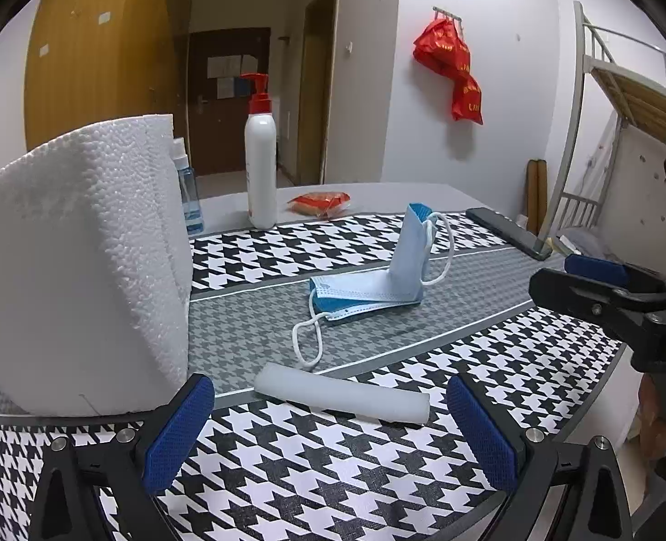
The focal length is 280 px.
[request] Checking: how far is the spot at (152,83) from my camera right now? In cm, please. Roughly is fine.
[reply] 127 cm
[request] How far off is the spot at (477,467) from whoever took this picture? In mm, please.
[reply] 121 mm
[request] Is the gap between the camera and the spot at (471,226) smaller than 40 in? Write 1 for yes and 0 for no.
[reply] 1
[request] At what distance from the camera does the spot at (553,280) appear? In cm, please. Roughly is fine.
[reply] 10 cm
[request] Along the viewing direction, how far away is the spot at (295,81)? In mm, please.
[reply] 2441 mm
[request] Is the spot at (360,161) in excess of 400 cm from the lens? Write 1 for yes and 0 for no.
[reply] 0
